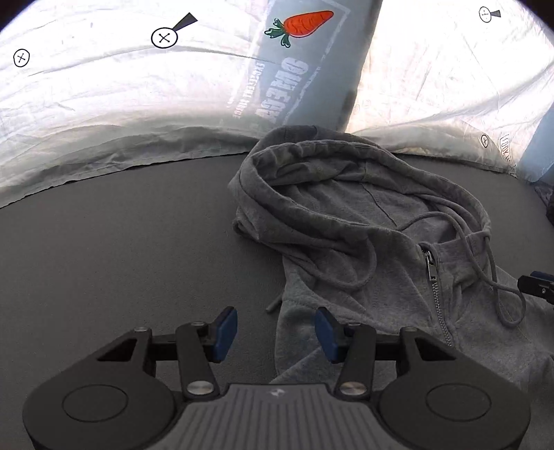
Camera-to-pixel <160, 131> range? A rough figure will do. About 27 centimetres.
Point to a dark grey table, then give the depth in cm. <121, 260>, 20 centimetres
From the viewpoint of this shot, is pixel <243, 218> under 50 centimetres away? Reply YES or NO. YES.
